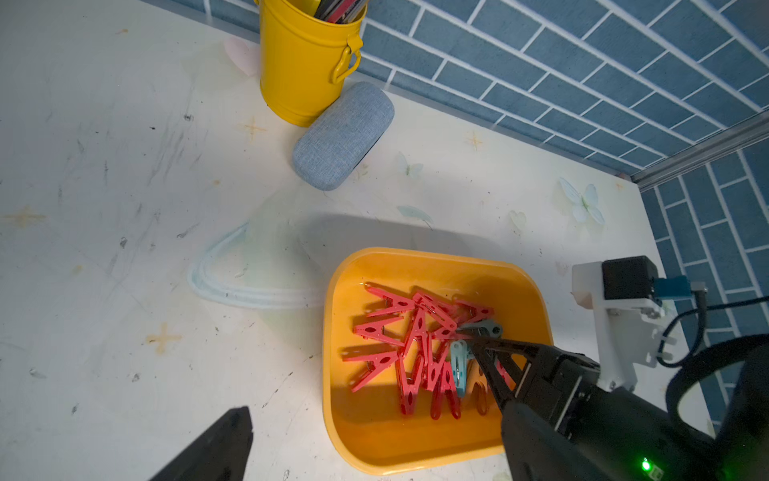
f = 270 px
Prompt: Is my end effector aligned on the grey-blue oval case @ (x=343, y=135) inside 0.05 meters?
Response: no

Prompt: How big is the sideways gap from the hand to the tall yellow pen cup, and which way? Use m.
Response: 0.069 meters to the left

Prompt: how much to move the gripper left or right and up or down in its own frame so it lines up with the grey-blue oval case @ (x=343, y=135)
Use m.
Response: 0.036 meters to the left; 0.065 meters up

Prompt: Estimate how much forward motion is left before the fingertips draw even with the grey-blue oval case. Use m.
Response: about 0.256 meters

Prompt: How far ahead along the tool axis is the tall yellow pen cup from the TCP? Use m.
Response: about 0.242 meters

